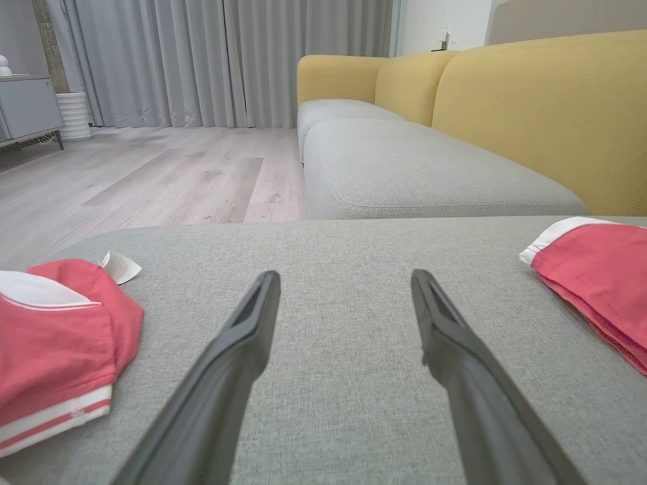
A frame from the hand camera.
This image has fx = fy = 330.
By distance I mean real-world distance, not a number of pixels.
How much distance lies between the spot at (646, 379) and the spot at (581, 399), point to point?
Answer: 5.5 centimeters
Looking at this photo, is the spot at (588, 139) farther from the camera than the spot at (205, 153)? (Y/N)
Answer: N
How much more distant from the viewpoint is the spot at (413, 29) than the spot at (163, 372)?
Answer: 250.1 centimeters
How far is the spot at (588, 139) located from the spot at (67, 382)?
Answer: 95.9 centimeters
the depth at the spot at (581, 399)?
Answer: 17.8 centimeters
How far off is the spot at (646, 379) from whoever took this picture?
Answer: 18.6 centimeters
